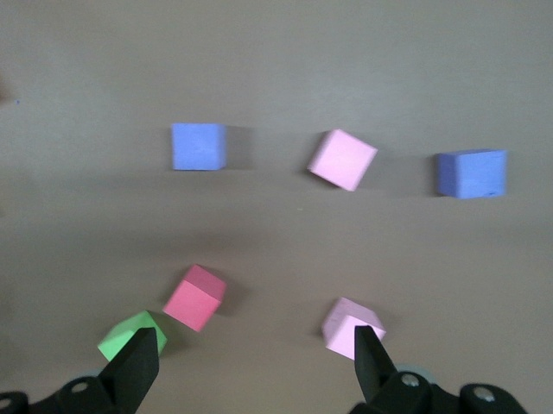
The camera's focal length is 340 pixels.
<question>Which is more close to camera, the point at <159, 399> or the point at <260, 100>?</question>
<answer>the point at <260, 100></answer>
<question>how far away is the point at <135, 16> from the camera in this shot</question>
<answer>0.45 metres</answer>
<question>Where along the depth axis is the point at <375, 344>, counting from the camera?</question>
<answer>0.13 metres</answer>
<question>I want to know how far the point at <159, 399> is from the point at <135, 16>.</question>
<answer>0.60 metres</answer>
